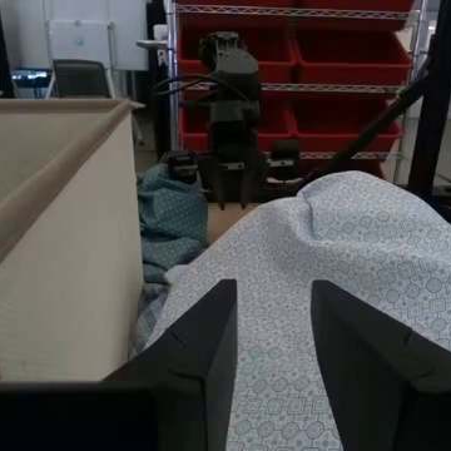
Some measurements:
> What forward distance along the approach axis separates the fingertips from the patterned cloth at pixel (353, 233)? Round it.
That'd be 5 inches.
> Determine the left-right offset of the patterned cloth at pixel (353, 233) from the fingertips. Round it.
Approximately 2 inches to the right.
